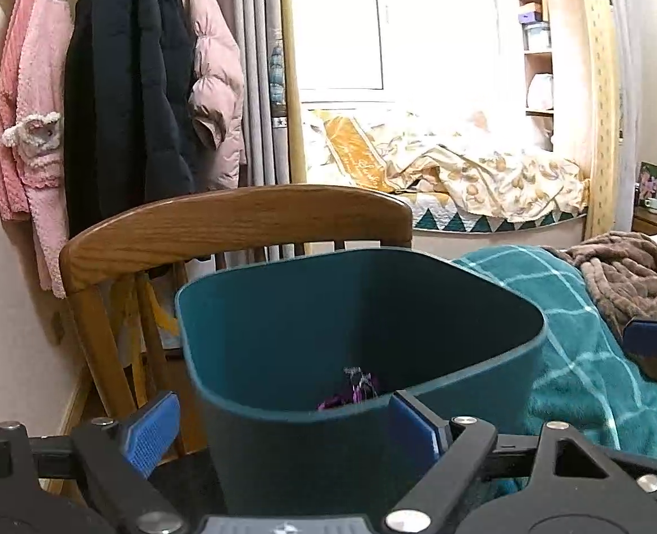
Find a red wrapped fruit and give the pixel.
I can't find the red wrapped fruit in this picture.
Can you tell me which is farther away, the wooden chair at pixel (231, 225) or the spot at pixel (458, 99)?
the spot at pixel (458, 99)
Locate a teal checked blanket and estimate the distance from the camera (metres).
(588, 367), 0.44 meters
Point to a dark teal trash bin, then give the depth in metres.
(362, 327), 0.41 meters
